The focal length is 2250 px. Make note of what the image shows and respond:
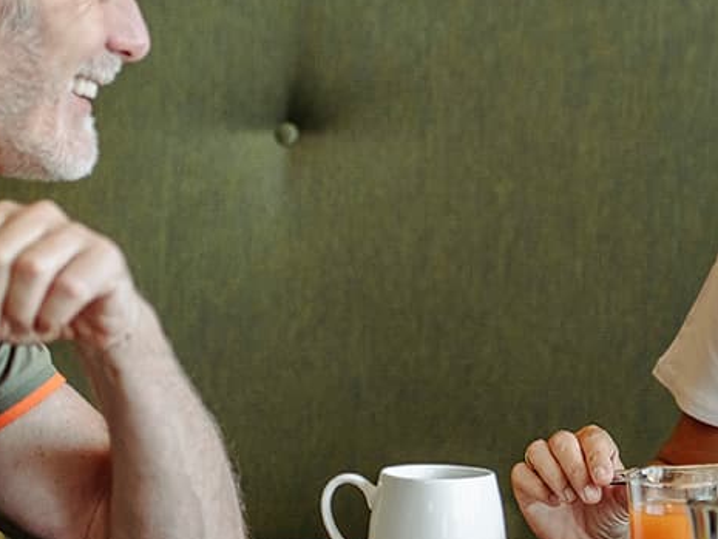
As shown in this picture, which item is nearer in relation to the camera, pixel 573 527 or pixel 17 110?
pixel 17 110

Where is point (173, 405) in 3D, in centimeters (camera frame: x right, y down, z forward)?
(-13, 9, 155)

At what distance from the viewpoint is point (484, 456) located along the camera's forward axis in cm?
238

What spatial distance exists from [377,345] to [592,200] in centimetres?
27

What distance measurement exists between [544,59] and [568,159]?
0.11 m

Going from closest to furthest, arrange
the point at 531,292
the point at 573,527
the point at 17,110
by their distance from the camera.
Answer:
the point at 17,110 → the point at 573,527 → the point at 531,292

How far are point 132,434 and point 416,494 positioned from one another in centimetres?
21

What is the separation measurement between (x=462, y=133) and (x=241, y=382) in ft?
1.15

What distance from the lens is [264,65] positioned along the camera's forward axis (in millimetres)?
2363

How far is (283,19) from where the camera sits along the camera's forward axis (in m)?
2.36

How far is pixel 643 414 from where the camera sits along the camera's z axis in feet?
7.75

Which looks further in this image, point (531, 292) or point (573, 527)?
point (531, 292)

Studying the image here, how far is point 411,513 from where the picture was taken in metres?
1.59

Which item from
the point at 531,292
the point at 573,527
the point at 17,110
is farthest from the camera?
the point at 531,292

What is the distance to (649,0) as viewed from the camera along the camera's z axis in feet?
7.66

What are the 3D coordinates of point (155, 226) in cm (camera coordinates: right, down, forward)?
(-21, -5, 238)

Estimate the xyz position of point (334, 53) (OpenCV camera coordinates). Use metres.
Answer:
(-0.03, -0.23, 2.36)

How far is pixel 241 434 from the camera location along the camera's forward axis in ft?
7.81

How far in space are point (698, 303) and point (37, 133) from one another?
2.70 ft

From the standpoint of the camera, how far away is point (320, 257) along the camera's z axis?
2.37 metres

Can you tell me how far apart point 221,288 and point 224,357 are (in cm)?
7

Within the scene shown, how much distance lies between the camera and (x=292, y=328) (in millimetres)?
2375
